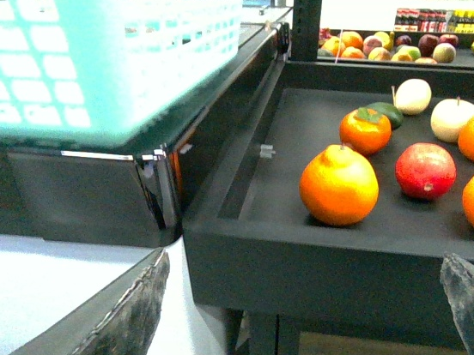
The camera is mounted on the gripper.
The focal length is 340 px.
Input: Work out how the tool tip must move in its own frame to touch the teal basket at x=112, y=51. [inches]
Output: left 3.7 / up 1.7 / forward 4.5
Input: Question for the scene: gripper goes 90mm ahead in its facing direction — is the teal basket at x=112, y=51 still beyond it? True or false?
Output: True.
